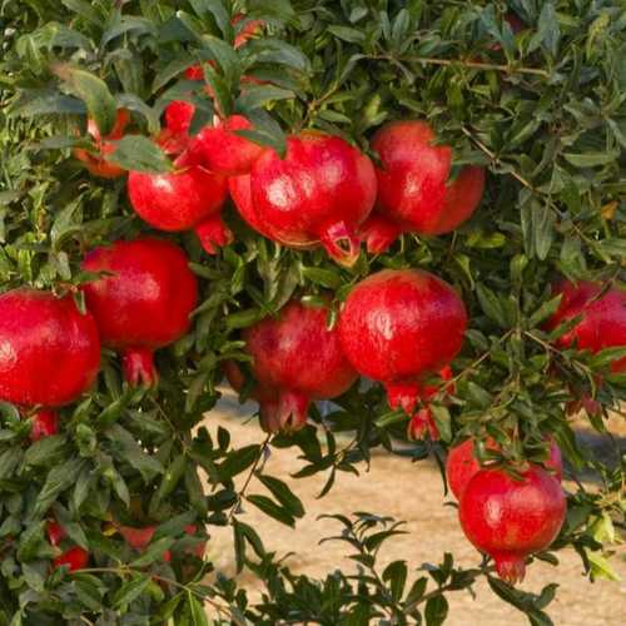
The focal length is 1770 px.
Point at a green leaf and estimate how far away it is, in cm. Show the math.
Position in the image: (90, 95)
Endpoints: (64, 64), (114, 123)
Size in pixels = √((114 − 64)² + (123 − 64)²) = 77 px
Actual size ≈ 5.0 cm
Distance from the camera = focal length × actual size / size in pixels = 1770 × 5.0 / 77 = 114.9 cm
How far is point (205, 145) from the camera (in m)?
1.24
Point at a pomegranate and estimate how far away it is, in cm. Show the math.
Position in the image: (402, 331)
Endpoints: (389, 405), (413, 269)
Size in pixels = √((413 − 389)² + (405 − 269)²) = 138 px
Actual size ≈ 10.1 cm
Distance from the camera = focal length × actual size / size in pixels = 1770 × 10.1 / 138 = 129.5 cm
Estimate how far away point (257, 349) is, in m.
1.42
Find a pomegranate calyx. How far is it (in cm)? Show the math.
Position in the image: (341, 243)
Endpoints: (329, 225), (353, 264)
Size in pixels = √((353 − 329)² + (264 − 225)²) = 46 px
Actual size ≈ 3.2 cm
Distance from the camera = focal length × actual size / size in pixels = 1770 × 3.2 / 46 = 123.1 cm
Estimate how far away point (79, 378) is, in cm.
131.0
